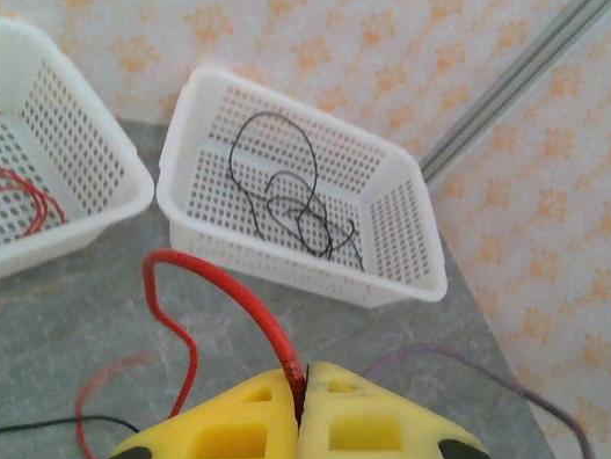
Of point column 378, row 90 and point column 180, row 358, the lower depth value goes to point column 180, row 358.
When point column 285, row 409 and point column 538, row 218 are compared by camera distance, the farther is point column 538, row 218.
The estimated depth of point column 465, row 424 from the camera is 57.1cm.
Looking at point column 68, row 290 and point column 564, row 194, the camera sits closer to point column 68, row 290.
